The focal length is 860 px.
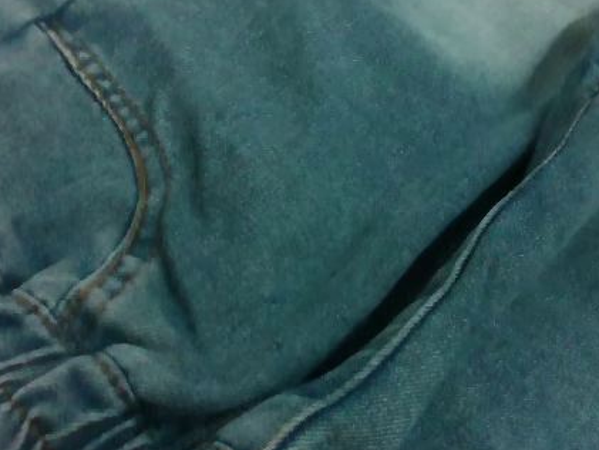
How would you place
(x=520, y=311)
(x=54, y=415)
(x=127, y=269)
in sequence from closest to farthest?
(x=54, y=415), (x=127, y=269), (x=520, y=311)

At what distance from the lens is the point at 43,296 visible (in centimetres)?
22.1

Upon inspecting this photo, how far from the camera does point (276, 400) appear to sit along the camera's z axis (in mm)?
223

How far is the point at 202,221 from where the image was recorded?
10.12 inches

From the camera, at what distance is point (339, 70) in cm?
31.4

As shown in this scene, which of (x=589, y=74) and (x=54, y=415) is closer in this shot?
(x=54, y=415)

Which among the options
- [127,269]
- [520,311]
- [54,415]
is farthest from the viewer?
[520,311]

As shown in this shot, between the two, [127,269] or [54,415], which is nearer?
[54,415]

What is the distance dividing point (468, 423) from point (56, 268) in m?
0.126

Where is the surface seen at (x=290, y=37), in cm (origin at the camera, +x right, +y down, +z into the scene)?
(-0.3, -6.7, 31.4)

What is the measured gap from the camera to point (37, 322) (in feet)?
0.706

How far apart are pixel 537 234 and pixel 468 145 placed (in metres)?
0.054

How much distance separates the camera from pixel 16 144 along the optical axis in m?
0.248

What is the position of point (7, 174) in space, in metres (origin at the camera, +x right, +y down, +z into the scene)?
(-0.081, -0.014, 0.242)

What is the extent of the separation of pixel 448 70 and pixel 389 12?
34mm

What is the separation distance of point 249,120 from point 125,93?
4.0 centimetres

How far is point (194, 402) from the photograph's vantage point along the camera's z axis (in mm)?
215

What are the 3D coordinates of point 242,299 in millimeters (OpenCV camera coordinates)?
(-16, 21, 246)

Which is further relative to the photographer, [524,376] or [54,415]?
[524,376]

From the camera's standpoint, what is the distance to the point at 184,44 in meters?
0.293

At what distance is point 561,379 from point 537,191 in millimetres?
61

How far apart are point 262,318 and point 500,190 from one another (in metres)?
0.106

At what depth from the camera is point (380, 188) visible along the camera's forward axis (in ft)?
0.950
